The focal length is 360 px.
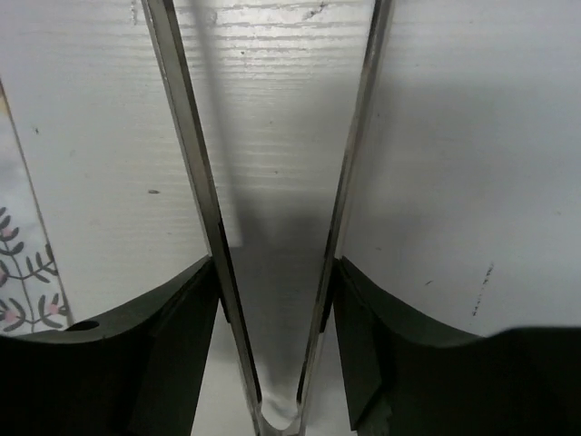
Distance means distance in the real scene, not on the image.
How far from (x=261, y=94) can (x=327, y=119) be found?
25 millimetres

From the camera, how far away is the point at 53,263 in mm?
162

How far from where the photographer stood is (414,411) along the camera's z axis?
62 millimetres

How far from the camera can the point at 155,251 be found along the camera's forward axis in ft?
0.509

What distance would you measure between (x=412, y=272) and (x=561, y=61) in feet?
0.296

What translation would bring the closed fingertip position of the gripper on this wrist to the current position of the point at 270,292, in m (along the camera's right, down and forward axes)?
(-0.003, 0.014, 0.009)

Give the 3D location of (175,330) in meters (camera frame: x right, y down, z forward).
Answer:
(-0.031, 0.029, 0.095)

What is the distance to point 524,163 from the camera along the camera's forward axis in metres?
0.130

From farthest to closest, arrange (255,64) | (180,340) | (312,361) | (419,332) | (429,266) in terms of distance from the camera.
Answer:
(312,361) → (429,266) → (255,64) → (180,340) → (419,332)

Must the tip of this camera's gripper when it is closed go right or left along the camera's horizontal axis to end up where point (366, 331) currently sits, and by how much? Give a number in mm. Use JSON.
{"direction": "right", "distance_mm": 25}

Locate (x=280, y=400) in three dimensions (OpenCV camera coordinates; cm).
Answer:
(-0.6, 9.1, 18.3)

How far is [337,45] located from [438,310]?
0.116 m

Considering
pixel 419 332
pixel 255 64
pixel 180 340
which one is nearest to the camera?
pixel 419 332

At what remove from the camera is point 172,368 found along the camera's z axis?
9.4 centimetres

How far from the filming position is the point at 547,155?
129 mm

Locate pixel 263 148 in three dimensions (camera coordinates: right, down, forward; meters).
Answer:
(-0.010, -0.028, 0.135)

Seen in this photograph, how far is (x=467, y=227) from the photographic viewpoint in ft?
0.460

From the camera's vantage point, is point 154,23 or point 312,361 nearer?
point 154,23

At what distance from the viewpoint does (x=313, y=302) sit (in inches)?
6.24

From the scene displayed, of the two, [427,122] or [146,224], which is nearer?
[427,122]

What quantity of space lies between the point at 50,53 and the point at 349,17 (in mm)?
108

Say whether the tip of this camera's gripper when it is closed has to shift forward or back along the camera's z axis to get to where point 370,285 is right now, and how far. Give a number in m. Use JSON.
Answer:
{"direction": "back", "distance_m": 0.041}

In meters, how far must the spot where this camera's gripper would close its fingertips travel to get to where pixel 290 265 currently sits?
0.007

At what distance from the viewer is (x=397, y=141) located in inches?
5.12

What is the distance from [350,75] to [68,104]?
10.7 centimetres

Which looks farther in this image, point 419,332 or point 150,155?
point 150,155

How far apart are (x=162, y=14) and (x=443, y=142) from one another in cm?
10.7
